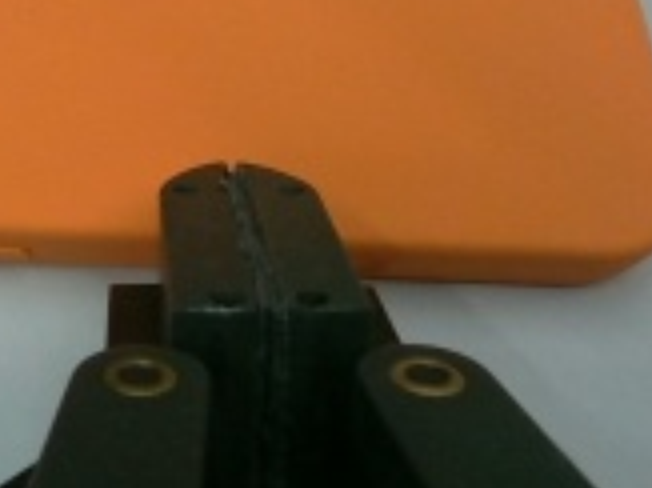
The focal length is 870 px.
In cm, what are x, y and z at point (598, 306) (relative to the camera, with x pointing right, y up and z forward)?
(3.7, -0.8, 13.3)

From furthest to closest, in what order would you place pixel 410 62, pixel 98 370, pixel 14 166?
1. pixel 410 62
2. pixel 14 166
3. pixel 98 370

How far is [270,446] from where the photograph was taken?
80mm

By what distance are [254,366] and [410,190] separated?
36 mm

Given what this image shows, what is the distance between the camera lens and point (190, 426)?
6.5cm

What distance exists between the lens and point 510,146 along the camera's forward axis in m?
0.12

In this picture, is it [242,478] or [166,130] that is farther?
[166,130]

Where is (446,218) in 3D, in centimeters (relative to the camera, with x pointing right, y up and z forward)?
(1.3, 0.3, 10.6)

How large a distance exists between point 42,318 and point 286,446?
0.04 metres

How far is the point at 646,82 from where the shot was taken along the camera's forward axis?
5.50 inches

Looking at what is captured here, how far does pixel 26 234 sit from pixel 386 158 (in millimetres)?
44

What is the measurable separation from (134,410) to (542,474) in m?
0.03

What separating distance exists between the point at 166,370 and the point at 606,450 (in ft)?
0.24

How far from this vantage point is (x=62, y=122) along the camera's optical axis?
0.327 ft

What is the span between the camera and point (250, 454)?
3.12 inches

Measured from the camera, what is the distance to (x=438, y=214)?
0.345 ft

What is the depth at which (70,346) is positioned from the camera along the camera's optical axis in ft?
0.35

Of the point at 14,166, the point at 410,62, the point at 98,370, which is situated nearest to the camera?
the point at 98,370

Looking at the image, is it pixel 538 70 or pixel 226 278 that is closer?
pixel 226 278

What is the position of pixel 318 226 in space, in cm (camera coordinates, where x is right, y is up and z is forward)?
(-0.1, 0.2, 9.1)

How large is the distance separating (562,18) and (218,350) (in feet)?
0.26

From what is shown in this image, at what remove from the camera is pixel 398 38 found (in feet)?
0.39

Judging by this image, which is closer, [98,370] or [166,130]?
[98,370]
